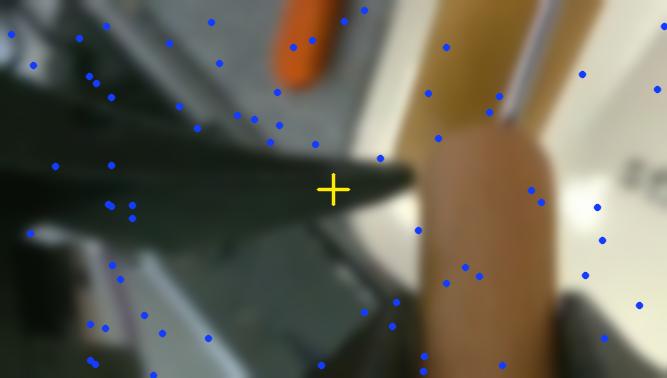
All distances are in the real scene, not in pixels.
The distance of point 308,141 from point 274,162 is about 9.3 inches.
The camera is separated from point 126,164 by 6.3 inches.
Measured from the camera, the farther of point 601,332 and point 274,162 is point 274,162.
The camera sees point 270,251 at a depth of 17.6 inches.
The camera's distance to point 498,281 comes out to 5.1 inches.
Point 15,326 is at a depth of 6.4 inches.
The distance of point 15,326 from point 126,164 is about 1.5 inches.
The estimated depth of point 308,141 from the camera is 16.4 inches.
